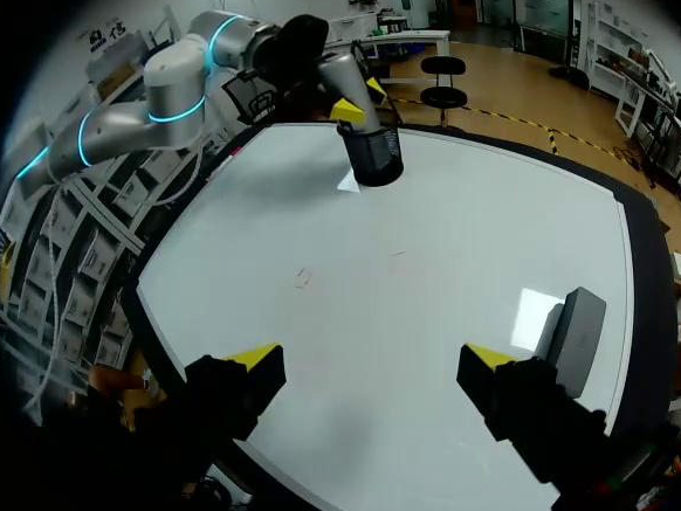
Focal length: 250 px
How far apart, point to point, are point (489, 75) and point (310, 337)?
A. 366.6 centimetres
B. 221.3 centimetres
A. 366.6 centimetres
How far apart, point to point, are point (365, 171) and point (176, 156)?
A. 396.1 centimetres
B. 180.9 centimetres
B. 180.9 centimetres
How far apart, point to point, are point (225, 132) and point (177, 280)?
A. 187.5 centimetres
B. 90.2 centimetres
A. 187.5 centimetres
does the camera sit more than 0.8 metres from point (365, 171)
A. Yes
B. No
B. No
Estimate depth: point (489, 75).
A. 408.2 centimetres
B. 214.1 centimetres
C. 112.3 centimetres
B. 214.1 centimetres
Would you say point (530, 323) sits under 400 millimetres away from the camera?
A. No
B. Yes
B. Yes
